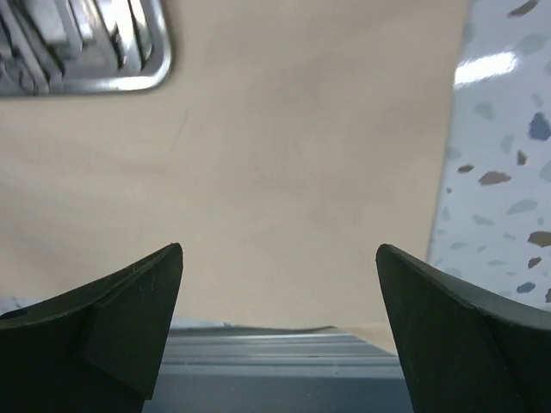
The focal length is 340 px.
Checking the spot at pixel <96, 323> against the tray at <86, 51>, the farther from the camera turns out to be the tray at <86, 51>.
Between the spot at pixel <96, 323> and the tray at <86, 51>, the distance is 257mm.
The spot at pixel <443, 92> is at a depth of 226mm.
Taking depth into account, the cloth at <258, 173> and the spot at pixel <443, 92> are 154mm apart.
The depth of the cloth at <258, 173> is 295mm.
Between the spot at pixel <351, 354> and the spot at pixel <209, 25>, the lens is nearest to the spot at pixel <209, 25>.
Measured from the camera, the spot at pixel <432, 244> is 299mm away.
